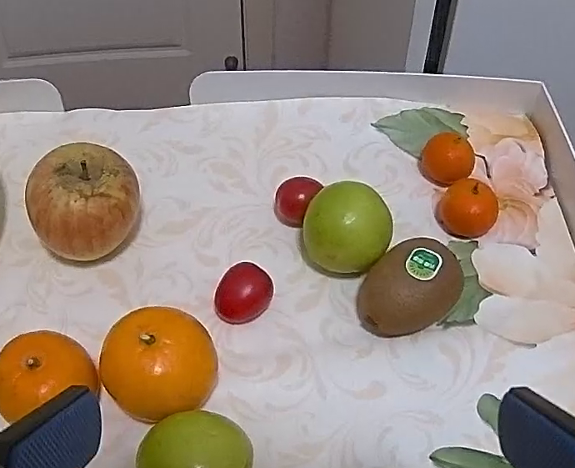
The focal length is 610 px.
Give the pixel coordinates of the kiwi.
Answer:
[411, 286]

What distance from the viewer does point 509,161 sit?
44.0 centimetres

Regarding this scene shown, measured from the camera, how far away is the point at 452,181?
1.388 feet

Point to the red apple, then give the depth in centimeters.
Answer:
(82, 211), 34.1 centimeters

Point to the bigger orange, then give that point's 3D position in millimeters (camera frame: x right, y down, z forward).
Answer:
(159,361), at (-62, 61, 293)

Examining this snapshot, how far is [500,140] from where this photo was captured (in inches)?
17.63

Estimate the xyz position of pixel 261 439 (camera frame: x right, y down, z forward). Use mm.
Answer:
(-14, 107, 314)

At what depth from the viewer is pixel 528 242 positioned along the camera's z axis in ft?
1.304

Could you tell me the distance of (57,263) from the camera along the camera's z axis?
383 mm

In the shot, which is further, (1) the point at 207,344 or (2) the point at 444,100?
(2) the point at 444,100

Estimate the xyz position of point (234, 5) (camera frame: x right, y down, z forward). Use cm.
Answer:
(-12.1, -52.0, 135.0)

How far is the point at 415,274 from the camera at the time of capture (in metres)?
0.338

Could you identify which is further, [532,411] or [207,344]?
[207,344]

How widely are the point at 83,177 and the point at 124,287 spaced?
7.2cm

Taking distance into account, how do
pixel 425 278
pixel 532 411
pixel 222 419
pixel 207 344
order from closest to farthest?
pixel 532 411 → pixel 222 419 → pixel 207 344 → pixel 425 278

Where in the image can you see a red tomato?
(242,293)

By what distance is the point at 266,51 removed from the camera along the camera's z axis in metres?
1.453

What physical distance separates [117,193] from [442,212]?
0.205m

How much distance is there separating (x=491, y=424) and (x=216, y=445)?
0.153 meters

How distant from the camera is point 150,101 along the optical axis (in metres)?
1.564

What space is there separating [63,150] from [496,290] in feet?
0.923
